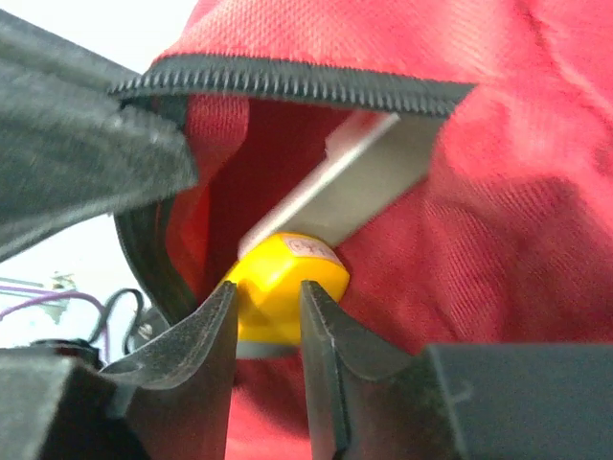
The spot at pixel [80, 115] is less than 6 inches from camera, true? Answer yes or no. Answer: yes
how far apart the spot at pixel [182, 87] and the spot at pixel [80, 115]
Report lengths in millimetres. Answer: Somewhere around 17 millimetres.
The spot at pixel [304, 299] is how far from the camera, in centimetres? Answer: Depth: 12.4 centimetres.
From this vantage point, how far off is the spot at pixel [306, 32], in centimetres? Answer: Close to 7.7 centimetres.
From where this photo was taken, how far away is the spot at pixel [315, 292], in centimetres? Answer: Close to 12.5 centimetres.
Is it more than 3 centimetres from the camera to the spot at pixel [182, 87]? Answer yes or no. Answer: yes
